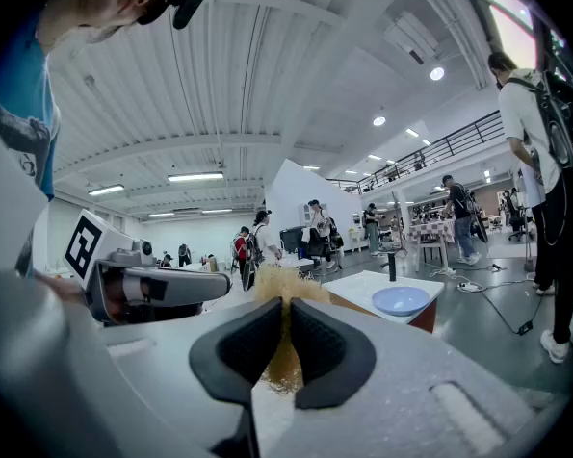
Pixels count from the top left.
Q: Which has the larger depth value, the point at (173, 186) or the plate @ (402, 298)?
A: the point at (173, 186)
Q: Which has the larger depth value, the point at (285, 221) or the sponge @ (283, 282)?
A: the point at (285, 221)
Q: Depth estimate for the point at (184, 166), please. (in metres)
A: around 2.56 m
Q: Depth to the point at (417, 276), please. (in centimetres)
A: around 172 cm
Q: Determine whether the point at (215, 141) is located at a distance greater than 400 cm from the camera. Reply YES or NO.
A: NO
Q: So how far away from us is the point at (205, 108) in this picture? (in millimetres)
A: around 1362 mm
